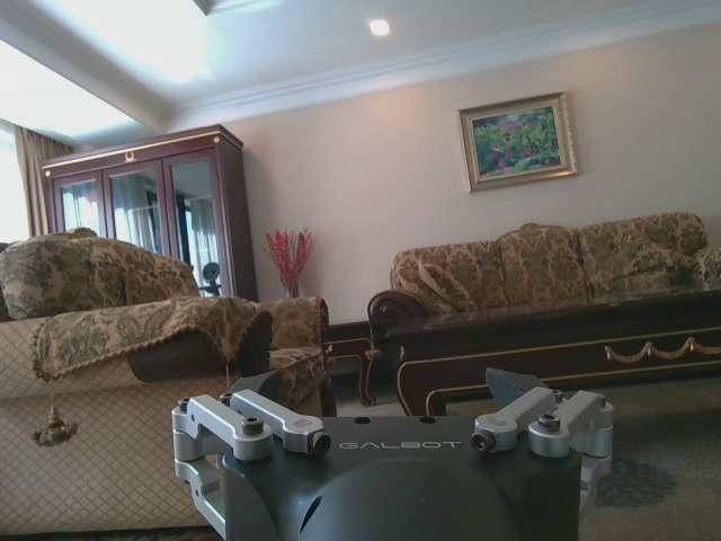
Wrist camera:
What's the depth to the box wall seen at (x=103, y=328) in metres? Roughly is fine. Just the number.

No box wall in view.

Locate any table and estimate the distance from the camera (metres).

(x=540, y=344), 1.3 m

